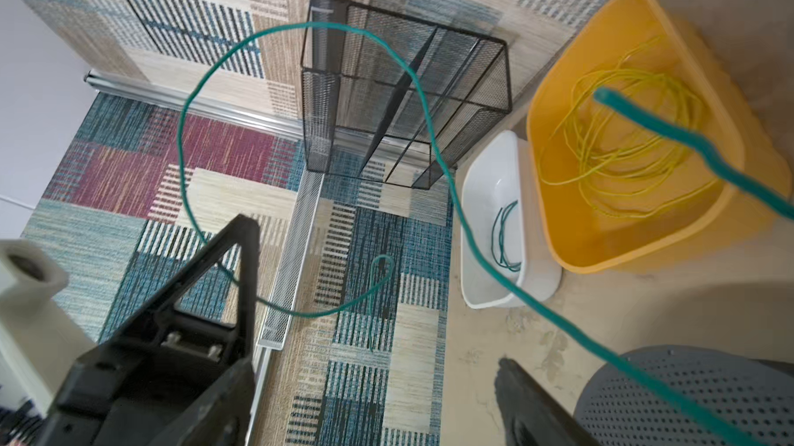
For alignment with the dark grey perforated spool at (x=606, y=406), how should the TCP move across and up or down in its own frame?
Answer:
right 17.7 cm, down 13.8 cm
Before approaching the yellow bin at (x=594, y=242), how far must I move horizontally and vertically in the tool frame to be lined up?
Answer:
right 24.1 cm, down 8.5 cm
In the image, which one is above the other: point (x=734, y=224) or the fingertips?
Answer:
point (x=734, y=224)
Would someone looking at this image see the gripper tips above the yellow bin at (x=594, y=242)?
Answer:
no
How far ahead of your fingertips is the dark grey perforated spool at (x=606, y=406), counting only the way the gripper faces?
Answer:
7.4 cm
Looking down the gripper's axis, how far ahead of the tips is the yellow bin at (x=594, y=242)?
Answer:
20.7 cm
